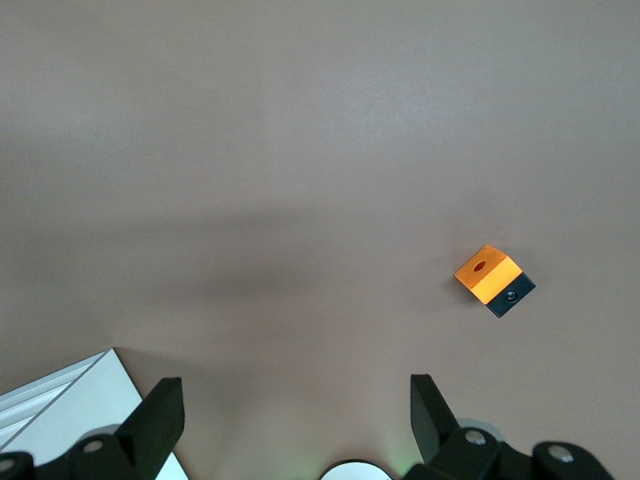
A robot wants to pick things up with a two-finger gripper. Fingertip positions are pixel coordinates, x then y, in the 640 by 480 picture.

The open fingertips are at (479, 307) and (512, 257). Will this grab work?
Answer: Yes

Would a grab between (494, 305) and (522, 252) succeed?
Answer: No

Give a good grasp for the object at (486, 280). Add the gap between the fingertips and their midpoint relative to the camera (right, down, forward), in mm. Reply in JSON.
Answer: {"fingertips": [[474, 303], [515, 259]], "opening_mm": 88, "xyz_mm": [261, 61, 584]}

